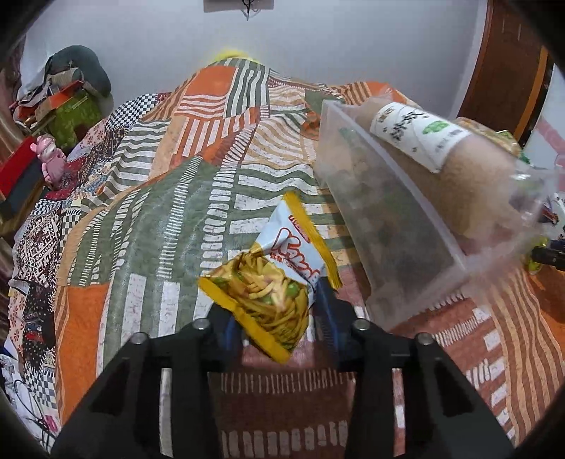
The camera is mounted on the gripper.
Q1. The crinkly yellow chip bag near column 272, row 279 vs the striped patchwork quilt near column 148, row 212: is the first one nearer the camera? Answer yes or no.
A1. yes

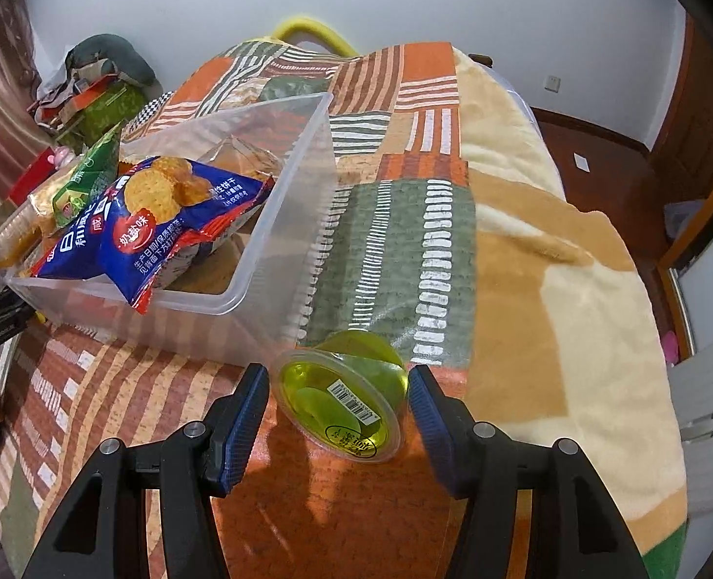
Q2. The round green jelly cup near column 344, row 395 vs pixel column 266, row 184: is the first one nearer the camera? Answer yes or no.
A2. yes

